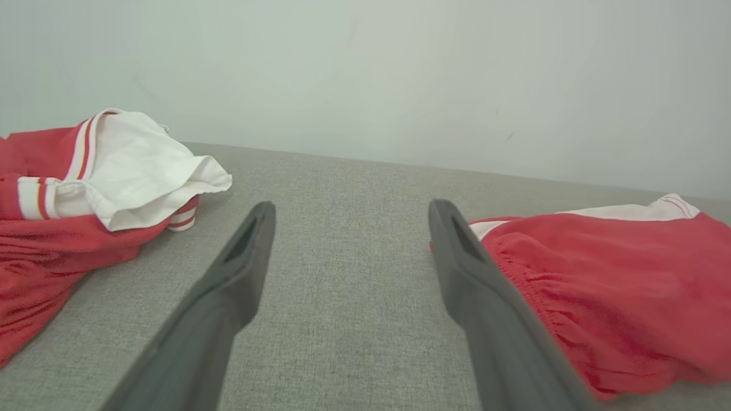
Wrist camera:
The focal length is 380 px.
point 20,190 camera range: 7.6 in
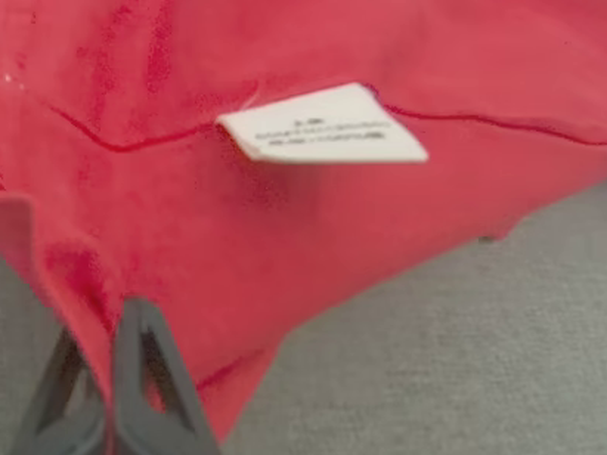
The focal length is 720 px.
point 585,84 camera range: 9.8 in
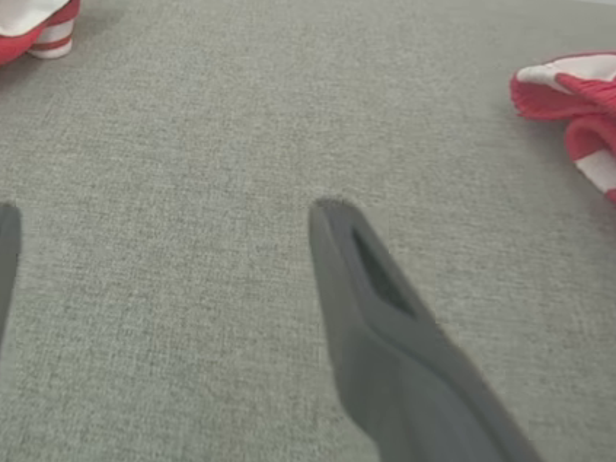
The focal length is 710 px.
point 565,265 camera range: 9.6 in
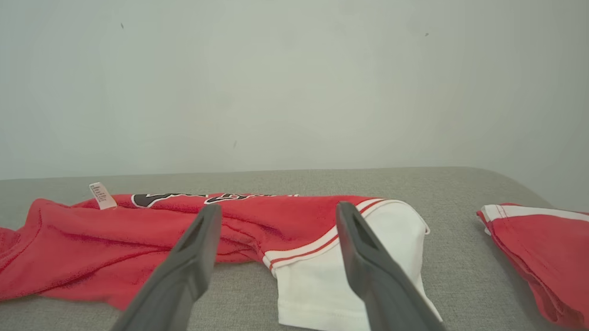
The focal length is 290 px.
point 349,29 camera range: 21.9 in
